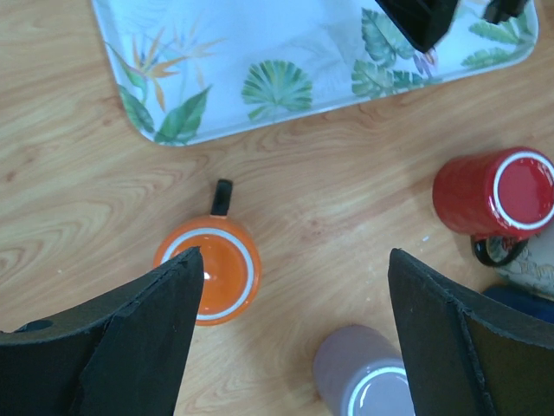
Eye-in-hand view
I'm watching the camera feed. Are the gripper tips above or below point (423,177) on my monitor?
below
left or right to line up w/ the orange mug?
left
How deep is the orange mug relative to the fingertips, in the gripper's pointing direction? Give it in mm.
85
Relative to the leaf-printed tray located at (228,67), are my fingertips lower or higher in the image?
lower
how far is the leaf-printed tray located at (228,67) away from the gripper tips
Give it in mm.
275
